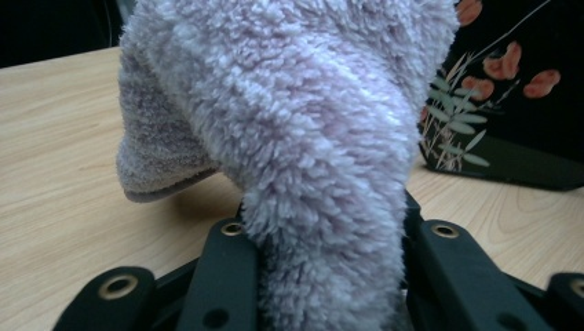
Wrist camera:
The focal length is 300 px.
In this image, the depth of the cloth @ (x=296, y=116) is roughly 6 centimetres.
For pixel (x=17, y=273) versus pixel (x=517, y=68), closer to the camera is pixel (x=17, y=273).
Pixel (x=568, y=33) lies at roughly 18 centimetres from the camera.
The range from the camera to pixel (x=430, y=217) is 21 centimetres.
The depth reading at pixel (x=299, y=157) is 6 centimetres.
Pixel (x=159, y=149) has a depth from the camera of 10 centimetres.
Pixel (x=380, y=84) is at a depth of 7 centimetres.
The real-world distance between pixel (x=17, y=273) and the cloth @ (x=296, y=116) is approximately 20 centimetres.
